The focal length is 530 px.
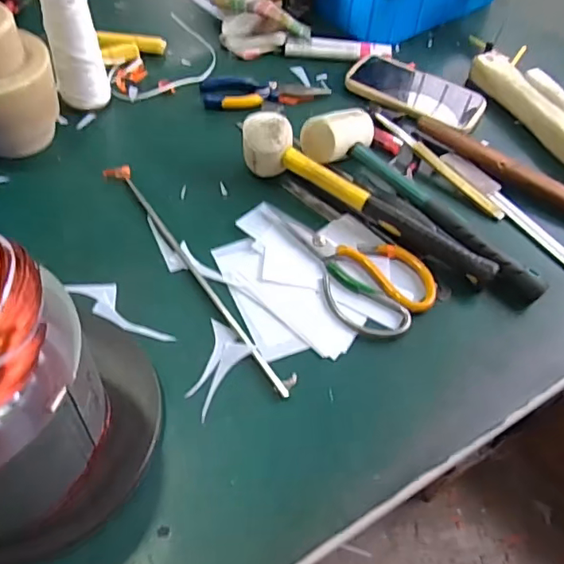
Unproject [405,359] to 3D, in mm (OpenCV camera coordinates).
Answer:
(108, 68, 459)

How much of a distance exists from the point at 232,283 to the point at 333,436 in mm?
166

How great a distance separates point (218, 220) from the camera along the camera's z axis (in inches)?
20.84

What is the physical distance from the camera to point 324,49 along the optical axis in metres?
0.721

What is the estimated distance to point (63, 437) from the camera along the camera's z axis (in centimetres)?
29.3

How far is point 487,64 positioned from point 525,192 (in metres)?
0.202

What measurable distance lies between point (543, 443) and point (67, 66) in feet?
3.635

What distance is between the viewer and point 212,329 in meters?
0.457

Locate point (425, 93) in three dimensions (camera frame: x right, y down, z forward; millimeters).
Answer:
(188, -246, 710)

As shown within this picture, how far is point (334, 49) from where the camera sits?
72.3 centimetres

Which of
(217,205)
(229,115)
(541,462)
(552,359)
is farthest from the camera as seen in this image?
(541,462)

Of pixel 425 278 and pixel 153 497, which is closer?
pixel 153 497

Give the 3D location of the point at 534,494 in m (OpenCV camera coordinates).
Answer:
(0.559, 0.472, 1.144)

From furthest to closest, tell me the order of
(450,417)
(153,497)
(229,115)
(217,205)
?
(229,115)
(217,205)
(450,417)
(153,497)

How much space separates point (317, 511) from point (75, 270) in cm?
30.0

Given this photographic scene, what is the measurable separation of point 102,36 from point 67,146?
0.177 m

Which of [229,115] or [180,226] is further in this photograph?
[229,115]

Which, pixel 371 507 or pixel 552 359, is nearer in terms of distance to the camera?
pixel 371 507

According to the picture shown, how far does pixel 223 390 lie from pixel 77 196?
27.0 cm

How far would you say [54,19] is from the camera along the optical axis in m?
0.547

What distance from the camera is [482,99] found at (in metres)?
0.678

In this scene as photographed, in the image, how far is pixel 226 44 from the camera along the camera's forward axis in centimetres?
73.0

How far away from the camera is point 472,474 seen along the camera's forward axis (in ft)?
3.821
